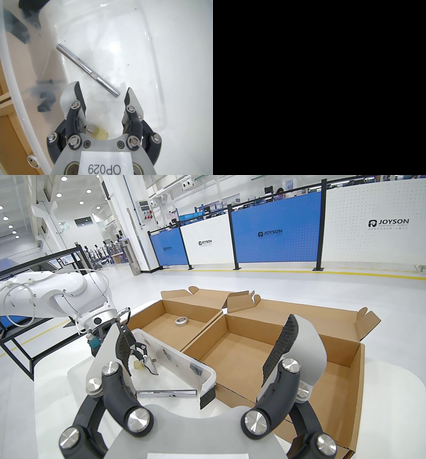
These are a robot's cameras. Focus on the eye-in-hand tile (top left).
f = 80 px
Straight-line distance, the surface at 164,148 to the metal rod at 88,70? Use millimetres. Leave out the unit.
232
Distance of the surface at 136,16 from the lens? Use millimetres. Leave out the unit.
136
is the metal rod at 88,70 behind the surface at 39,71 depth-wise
Yes
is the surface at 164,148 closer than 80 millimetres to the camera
No
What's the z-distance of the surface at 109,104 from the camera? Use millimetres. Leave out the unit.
162
